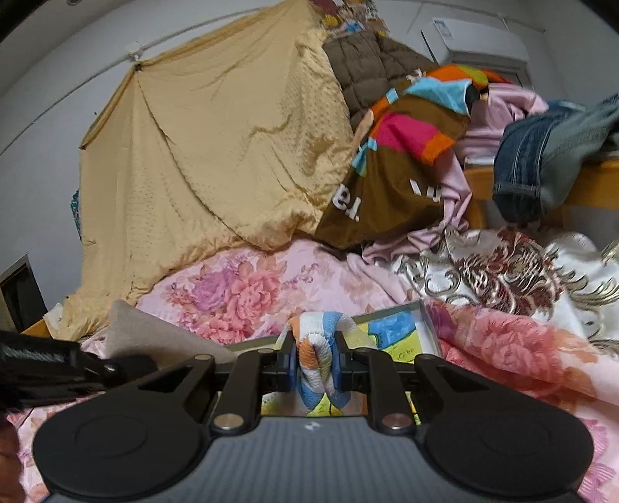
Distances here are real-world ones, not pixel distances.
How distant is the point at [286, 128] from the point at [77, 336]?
95.4 centimeters.

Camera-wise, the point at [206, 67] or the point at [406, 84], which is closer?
The point at [406, 84].

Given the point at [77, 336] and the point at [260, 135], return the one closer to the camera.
The point at [77, 336].

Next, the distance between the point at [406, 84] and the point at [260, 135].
56.7 centimeters.

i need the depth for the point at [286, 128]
92.4 centimeters.

